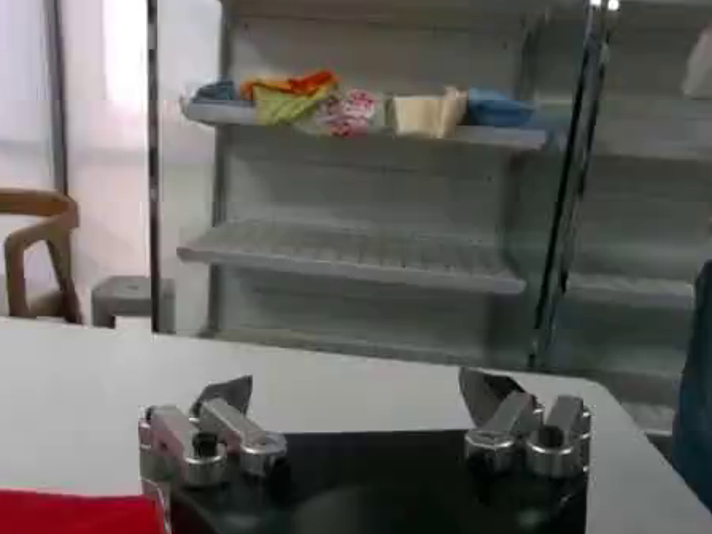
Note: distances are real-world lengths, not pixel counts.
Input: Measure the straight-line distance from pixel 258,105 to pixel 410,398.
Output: 0.93 m.
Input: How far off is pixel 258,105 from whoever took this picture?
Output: 1.28 m.
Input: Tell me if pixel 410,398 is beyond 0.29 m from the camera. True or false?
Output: True.
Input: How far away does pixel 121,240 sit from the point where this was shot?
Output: 2.04 m.
